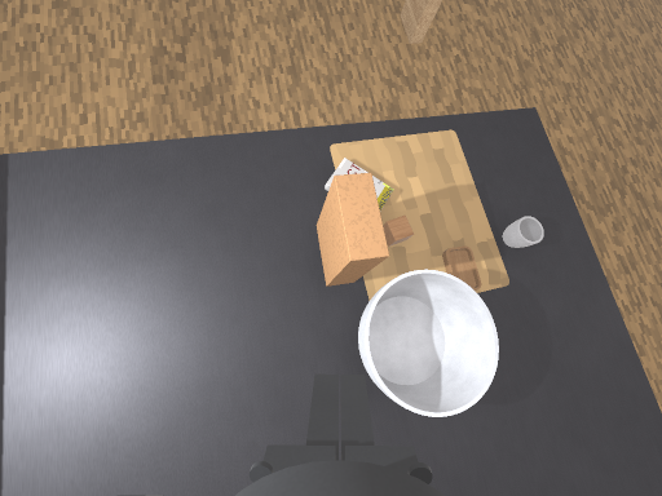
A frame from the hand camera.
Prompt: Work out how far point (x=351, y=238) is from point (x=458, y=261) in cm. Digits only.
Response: 26

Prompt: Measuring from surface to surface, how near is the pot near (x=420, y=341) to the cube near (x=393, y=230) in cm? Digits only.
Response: 6

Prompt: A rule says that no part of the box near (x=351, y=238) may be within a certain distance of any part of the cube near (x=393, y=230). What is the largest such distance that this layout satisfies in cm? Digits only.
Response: 6

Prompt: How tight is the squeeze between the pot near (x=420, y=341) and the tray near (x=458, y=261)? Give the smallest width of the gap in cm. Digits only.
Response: 4

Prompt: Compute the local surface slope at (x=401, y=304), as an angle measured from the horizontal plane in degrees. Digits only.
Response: 1

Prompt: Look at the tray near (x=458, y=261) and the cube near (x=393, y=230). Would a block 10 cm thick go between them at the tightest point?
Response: No.

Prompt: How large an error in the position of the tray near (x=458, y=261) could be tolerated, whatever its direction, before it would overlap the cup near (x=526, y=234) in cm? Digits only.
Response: 7

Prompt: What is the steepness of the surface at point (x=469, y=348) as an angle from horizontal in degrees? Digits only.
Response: 79

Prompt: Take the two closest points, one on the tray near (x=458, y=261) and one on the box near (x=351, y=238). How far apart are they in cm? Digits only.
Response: 15

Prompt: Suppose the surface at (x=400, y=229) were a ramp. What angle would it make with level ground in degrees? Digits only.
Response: 1

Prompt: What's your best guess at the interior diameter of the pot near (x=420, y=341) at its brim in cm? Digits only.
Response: 16

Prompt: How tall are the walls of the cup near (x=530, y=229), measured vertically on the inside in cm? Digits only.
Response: 4

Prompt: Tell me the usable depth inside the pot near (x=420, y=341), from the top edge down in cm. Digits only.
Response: 9

